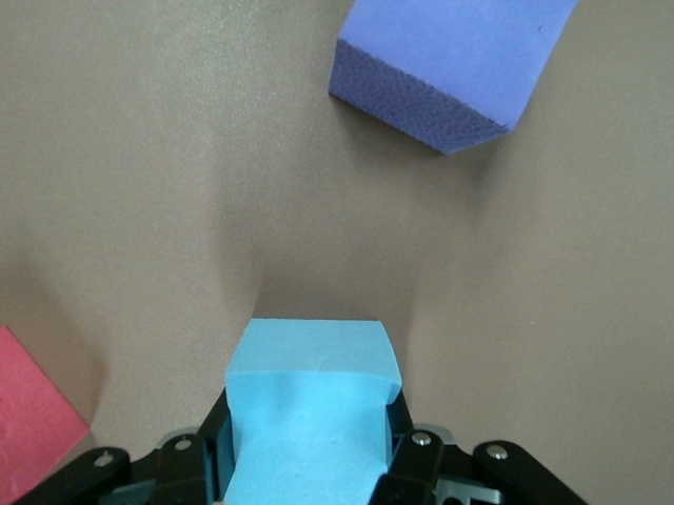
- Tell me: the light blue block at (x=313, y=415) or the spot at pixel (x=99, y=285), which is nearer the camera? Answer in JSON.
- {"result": "light blue block at (x=313, y=415)"}
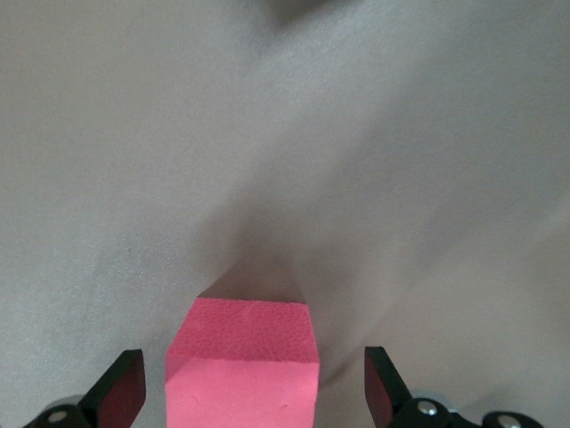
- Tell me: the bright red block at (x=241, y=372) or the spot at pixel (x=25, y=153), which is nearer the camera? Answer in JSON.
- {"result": "bright red block at (x=241, y=372)"}
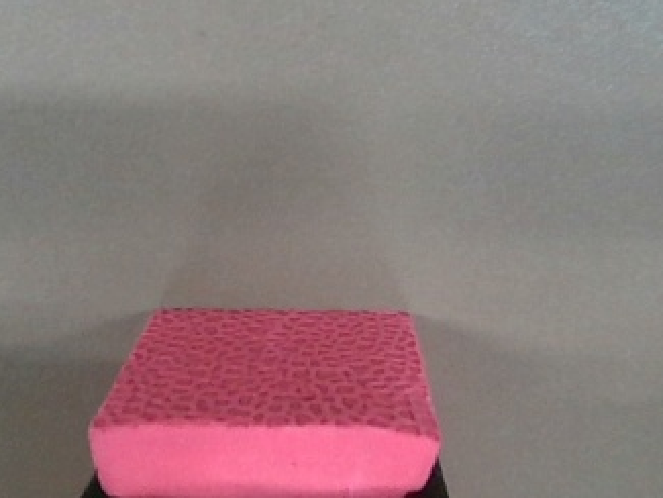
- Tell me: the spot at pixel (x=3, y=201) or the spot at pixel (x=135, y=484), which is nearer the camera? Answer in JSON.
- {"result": "spot at pixel (x=135, y=484)"}
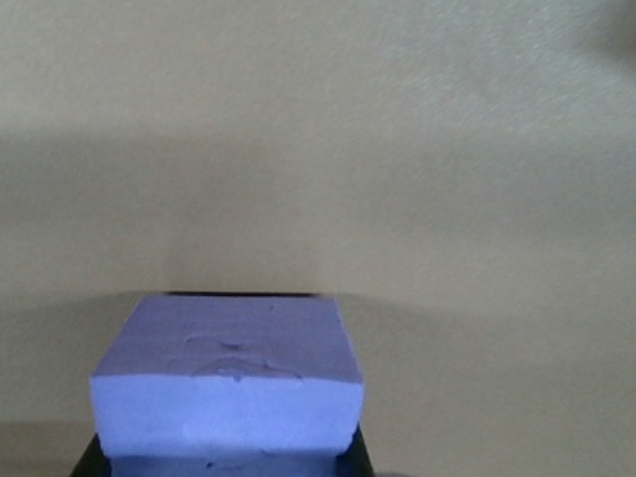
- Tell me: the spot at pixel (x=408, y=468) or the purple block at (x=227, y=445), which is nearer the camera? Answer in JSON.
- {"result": "purple block at (x=227, y=445)"}
